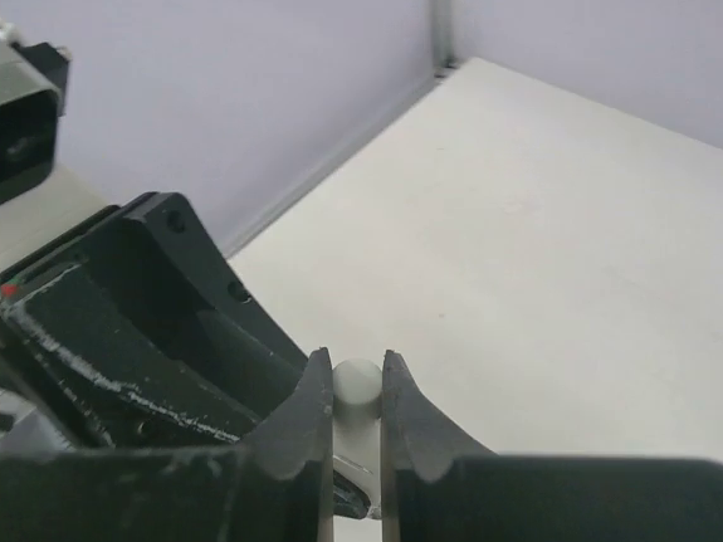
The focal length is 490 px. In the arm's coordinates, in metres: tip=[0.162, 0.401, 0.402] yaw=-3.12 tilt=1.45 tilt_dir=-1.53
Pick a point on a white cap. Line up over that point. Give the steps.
White cap: pixel (356, 387)
Where the gripper would land: (433, 536)
Error right in the picture ≈ 0.001 m
Error up in the picture ≈ -0.014 m (measured parallel to the ground, though from here the point appears above the landing spot)
Picture right, in the arm's axes = (cos(yaw), sin(yaw)) = (cos(-3.12), sin(-3.12)) = (-1.000, -0.022)
Picture up, in the arm's axes = (-sin(yaw), cos(yaw)) = (0.022, -1.000)
Move = error right · picture right + error up · picture up = 0.001 · (-1.000, -0.022) + (-0.014) · (0.022, -1.000) = (-0.001, 0.014) m
Target = tip + move = (0.162, 0.401) + (-0.001, 0.014) = (0.161, 0.415) m
Length of the move = √((-0.001)² + 0.014²) = 0.014 m
Lined up already (within 0.02 m)? 0.014 < 0.02, so yes
